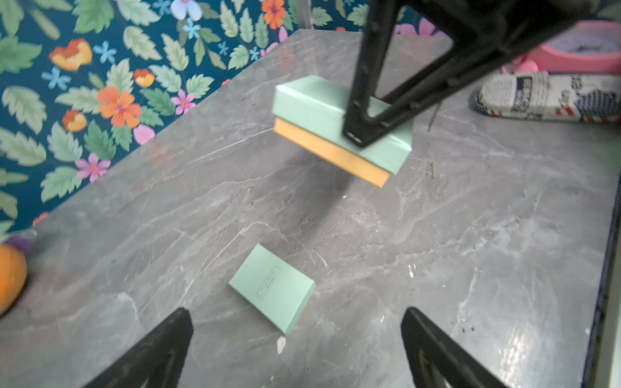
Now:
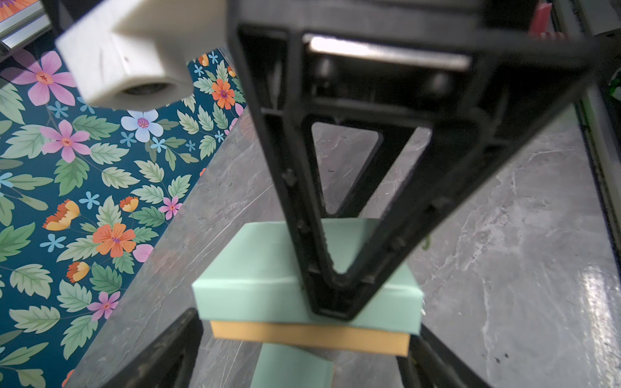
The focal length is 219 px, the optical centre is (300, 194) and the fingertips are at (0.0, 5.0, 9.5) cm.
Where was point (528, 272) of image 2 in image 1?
[518, 274]
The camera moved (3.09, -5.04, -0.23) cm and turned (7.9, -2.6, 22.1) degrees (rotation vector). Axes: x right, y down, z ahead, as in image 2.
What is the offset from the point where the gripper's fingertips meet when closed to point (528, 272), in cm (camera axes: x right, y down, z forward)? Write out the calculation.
Same point in image 1: (518, 274)
Lens distortion: small
Corrected for the turn = (518, 274) rotated by (-7.9, 2.6, -22.1) degrees = (568, 214)
Parallax in y = 214 − 272 = -58 px
Pixels from centre = 214 − 194 = 20 px
Depth = (focal length × move down − pixels from centre × move ahead) / parallax = (219 × (-5.04) − 20 × (-0.23)) / (-58) = (-1103.76 − (-4.6)) / (-58) = -1099.16 / (-58) = 19.0 cm
Right of the camera ≈ 19.8 cm
Down from the camera ≈ 6.3 cm
Offset = (right, down, depth) − fingertips = (19.8, 6.3, 19.0) − (0.0, 5.0, 9.5) = (19.8, 1.3, 9.5) cm
Between the fingers? no
